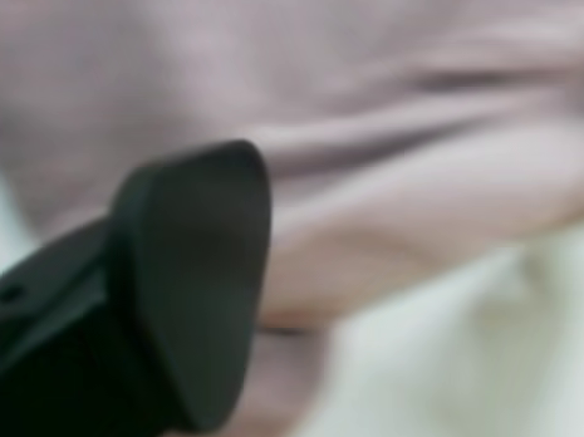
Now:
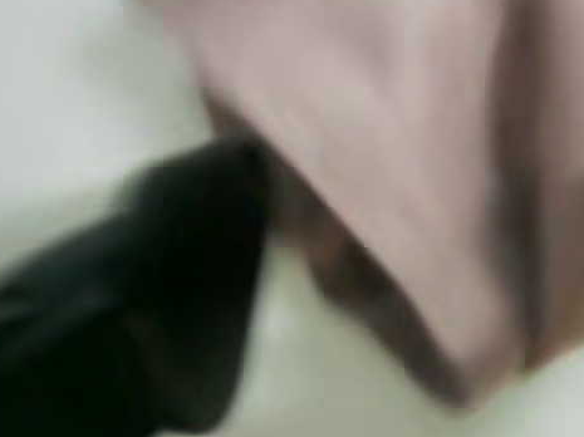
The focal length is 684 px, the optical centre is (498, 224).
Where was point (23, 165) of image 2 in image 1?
out of view
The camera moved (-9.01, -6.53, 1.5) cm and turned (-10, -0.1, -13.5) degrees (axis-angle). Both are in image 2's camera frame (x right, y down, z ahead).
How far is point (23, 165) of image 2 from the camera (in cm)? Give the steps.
Match in image 1: out of view, so can't triangulate
Depth by eye ≈ 16.6 cm
